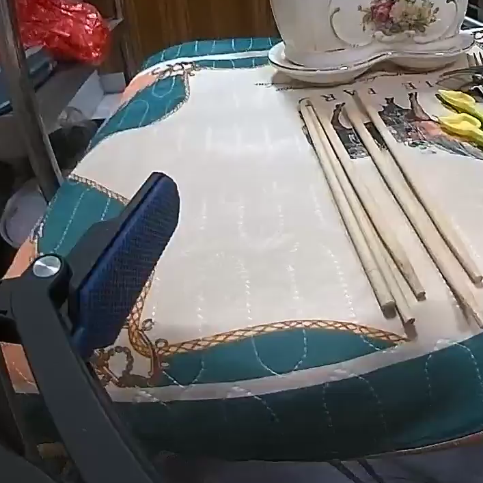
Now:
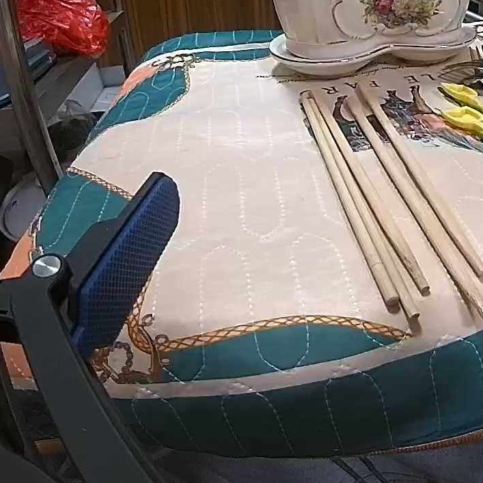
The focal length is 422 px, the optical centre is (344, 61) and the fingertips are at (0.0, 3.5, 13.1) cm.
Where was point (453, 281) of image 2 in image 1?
[449, 287]
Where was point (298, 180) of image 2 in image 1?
[296, 187]
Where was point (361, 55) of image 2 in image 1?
[359, 63]
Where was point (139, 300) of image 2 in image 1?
[138, 305]
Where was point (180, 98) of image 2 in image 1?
[179, 106]
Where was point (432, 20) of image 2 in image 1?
[429, 27]
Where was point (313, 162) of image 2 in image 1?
[311, 170]
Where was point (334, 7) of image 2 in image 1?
[332, 15]
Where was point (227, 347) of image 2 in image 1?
[225, 351]
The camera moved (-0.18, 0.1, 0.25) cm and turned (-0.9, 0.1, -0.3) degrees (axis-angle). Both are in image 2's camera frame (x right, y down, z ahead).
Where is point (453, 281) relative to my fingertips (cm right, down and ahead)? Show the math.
In image 1: (449, 287)
Lens distortion: too large to triangulate
Depth by eye ≈ 14.3 cm
Right of the camera ≈ 4.2 cm
Down from the camera ≈ 8.5 cm
From the fingertips = (right, down, depth) − fingertips = (4.2, 8.5, 14.3) − (0.0, 3.5, 13.1) = (4.2, 5.0, 1.2) cm
Between the fingers? no
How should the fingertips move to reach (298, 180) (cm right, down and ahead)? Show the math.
In image 1: (296, 187)
Lens distortion: small
With the camera's turn undone = (296, 187) rotated by (0.9, -0.1, 0.3) degrees = (295, 180)
Shift in x = 295 − 298 = -3 px, too small to triangulate
Depth by eye ≈ 21.4 cm
Right of the camera ≈ -2.4 cm
Down from the camera ≈ 6.2 cm
From the fingertips = (right, down, depth) − fingertips = (-2.4, 6.2, 21.4) − (0.0, 3.5, 13.1) = (-2.4, 2.7, 8.3) cm
Between the fingers? no
